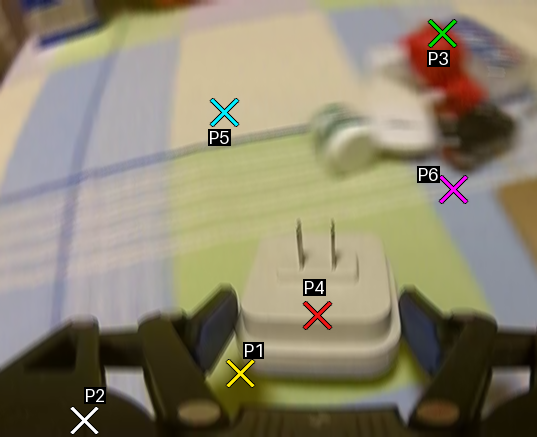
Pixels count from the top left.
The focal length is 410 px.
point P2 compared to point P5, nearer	point P2
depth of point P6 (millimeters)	218
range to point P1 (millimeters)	170
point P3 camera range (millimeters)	229
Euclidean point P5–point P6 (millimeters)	162
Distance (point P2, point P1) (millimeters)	118
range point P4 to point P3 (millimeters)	204
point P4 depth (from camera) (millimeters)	133
